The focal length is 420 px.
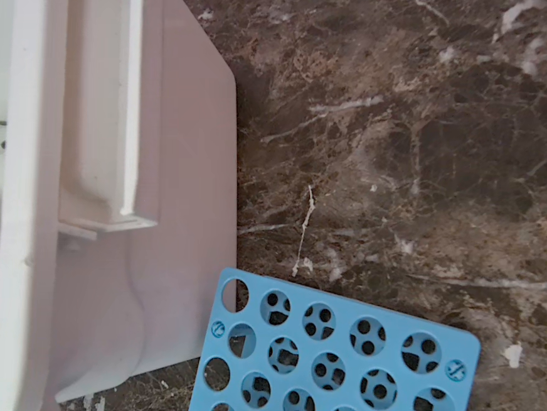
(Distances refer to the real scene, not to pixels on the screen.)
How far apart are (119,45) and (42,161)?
5.6 cm

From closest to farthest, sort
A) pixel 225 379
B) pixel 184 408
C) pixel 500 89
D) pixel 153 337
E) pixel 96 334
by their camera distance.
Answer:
pixel 96 334
pixel 153 337
pixel 225 379
pixel 500 89
pixel 184 408

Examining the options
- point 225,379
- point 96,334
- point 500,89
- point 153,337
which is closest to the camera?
point 96,334

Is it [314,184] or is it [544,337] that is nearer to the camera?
[544,337]

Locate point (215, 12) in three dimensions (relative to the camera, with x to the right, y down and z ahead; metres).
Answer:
(-0.043, -0.130, 0.337)

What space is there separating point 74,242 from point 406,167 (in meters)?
0.18

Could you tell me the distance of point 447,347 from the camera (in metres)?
0.17

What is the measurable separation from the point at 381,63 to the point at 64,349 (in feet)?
0.75

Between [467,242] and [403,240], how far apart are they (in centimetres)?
3.3

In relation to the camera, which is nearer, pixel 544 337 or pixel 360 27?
pixel 544 337

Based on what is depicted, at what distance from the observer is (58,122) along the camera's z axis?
0.13 m

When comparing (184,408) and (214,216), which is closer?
(214,216)

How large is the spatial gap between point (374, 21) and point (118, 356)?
0.777ft

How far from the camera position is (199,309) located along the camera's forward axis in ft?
0.74

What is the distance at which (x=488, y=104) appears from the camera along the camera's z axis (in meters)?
0.24

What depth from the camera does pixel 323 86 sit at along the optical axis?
287 millimetres

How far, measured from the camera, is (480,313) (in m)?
0.22

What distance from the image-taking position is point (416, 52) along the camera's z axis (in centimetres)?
26.7

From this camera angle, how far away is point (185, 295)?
0.21 m

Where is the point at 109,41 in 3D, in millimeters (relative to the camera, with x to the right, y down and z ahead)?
(-58, -52, 159)

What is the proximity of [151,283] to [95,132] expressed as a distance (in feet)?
0.22

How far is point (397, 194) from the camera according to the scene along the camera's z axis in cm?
25.1

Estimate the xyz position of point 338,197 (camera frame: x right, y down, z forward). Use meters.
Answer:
(0.040, -0.002, 0.265)
